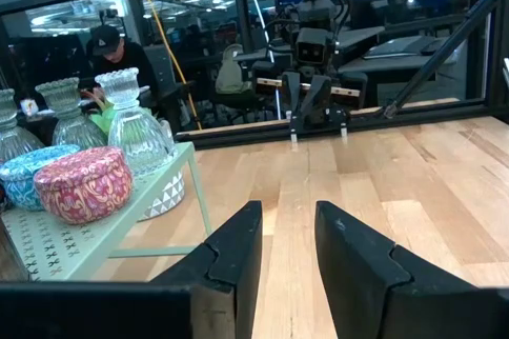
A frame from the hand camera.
State the lateral offset of the pink tin at (x=85, y=182) with respect to the gripper tips. (in inches) Round it. Tell me briefly.
=> 5 in left, roughly.
Which way is the blue tin at (x=17, y=172) from the fingertips, left or right, and how far, in inches? Round it. Tell me briefly.
=> About 8 in left.
Would the hand remain short of the pink tin at (x=85, y=182) following a 9 in forward move along its axis? Reply YES or NO.
=> NO
Estimate how far from the lens the blue tin at (x=17, y=172) is. (in inches) Round it. Answer in a sentence.
=> It's about 10 in away.
